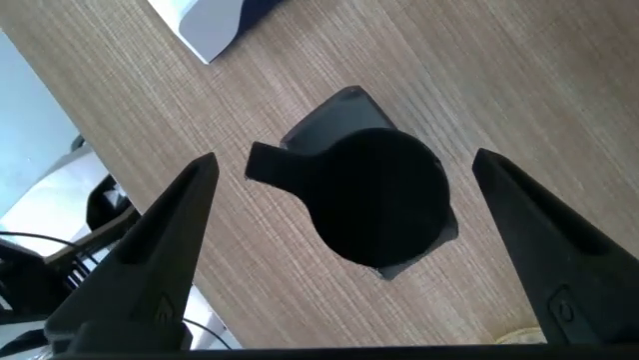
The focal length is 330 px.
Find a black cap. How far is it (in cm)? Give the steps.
Position in the image: (379, 205)
Opposite edges: (342, 139), (358, 262)
Size in the image = √((358 - 342)² + (262 - 139)²) = 124 px
True size ≈ 2.8 cm
Depth = focal length × true size / size in the image = 330 × 2.8 / 124 = 7.5 cm
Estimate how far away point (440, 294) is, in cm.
20.7
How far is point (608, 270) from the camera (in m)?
0.066
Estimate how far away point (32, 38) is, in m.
0.223
